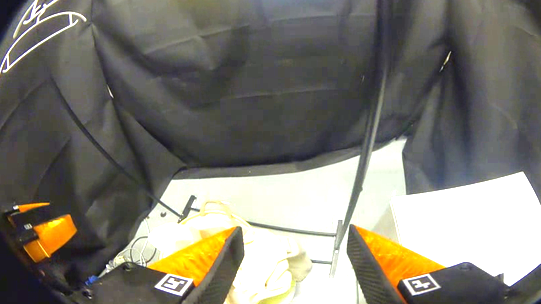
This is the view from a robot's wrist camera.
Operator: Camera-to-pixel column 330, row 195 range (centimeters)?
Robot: 108.3 centimeters.
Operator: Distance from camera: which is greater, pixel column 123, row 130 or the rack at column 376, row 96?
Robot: Pixel column 123, row 130.
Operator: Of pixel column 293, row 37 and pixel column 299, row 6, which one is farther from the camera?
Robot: Pixel column 293, row 37.
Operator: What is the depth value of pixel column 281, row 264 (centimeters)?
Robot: 43.5 centimeters.
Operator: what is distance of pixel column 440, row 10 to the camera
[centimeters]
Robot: 48.5 centimeters.
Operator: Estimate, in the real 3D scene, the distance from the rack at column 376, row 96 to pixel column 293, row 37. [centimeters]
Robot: 66.5 centimeters.
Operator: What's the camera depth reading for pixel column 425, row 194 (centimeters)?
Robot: 39.1 centimeters.
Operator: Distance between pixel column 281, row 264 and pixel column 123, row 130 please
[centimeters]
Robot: 117.8 centimeters.
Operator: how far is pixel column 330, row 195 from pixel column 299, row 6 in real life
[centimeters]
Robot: 101.9 centimeters.
